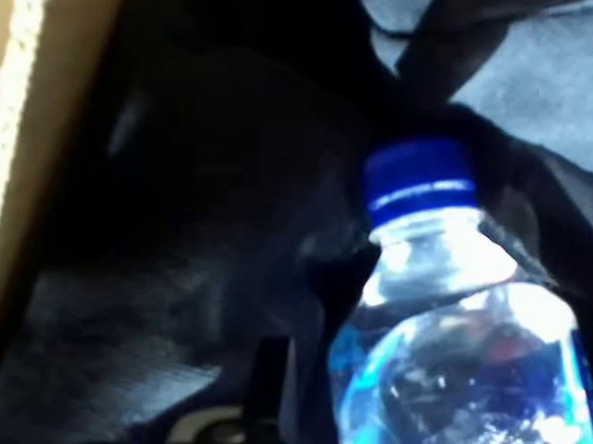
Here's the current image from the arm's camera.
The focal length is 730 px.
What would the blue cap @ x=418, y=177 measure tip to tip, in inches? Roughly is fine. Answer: 1
